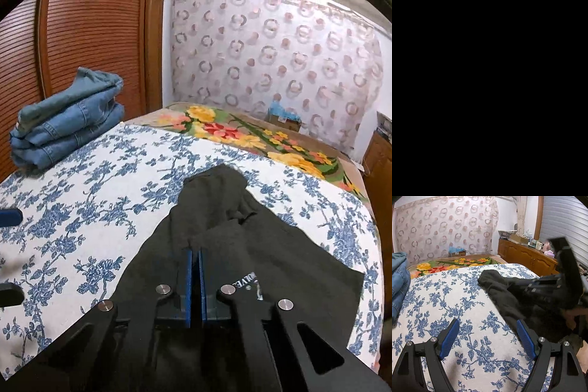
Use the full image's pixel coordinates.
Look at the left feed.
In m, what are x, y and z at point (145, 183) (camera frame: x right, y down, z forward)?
(-0.051, -0.013, 0.186)

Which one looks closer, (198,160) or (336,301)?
(336,301)

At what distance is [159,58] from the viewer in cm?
170.7

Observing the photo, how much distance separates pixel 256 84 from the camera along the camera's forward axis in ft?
5.405

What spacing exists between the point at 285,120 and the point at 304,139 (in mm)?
567

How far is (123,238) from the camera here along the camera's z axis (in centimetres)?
13.5

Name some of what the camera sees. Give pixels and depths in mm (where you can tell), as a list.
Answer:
- slatted wooden wardrobe (15, 60)
- patterned curtain (280, 60): 1390 mm
- bright floral blanket (250, 135): 965 mm
- black pants (271, 241): 141 mm

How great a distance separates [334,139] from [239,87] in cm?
114.5

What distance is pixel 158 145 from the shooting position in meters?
0.248

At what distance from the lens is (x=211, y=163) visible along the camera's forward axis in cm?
21.9

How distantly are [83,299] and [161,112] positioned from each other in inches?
47.66

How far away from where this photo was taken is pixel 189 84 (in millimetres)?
1947

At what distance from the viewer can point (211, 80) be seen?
1.813 meters

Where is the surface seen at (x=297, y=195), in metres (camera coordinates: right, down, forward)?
(0.110, -0.001, 0.186)

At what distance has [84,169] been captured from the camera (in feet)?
0.666

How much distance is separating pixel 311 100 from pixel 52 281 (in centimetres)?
213.6

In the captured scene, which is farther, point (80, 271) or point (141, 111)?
point (141, 111)

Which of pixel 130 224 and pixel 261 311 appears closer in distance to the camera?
pixel 261 311
